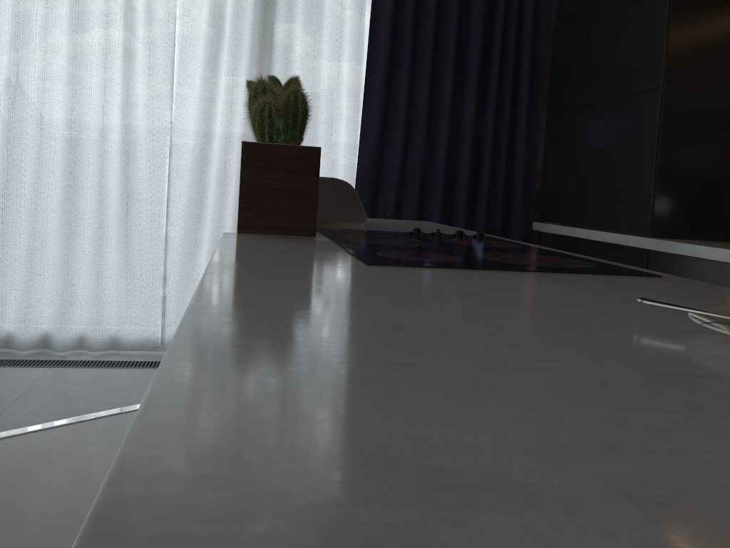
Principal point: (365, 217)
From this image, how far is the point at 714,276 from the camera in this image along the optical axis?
2044 mm

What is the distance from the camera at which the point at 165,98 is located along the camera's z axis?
303cm

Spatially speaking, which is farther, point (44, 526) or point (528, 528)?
point (44, 526)

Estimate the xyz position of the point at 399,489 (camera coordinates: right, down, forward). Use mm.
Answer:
(13, 106, 246)

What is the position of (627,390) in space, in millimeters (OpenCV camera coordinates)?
(165, 109, 396)

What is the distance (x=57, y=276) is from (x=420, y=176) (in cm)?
183

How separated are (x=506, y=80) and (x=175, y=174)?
175 centimetres

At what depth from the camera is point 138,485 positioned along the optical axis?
236 mm

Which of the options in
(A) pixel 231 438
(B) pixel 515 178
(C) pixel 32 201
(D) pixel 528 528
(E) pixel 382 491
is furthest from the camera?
(B) pixel 515 178

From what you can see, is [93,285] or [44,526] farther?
[93,285]

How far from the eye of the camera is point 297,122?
1549 millimetres

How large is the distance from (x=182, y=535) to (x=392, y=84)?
311 centimetres

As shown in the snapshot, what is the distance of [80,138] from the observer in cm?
296

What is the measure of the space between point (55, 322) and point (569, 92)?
2.70 m

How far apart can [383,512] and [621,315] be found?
0.51 m

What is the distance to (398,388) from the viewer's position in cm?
37

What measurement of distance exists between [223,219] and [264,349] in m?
2.75

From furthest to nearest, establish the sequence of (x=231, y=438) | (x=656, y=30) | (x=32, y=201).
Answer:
(x=32, y=201)
(x=656, y=30)
(x=231, y=438)

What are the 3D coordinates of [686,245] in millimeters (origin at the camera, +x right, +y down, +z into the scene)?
(1092, 93, 2137)

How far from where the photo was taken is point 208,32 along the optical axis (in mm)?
3048

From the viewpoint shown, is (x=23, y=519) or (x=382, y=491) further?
(x=23, y=519)

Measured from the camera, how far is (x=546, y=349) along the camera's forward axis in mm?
493

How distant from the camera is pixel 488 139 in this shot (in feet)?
10.7
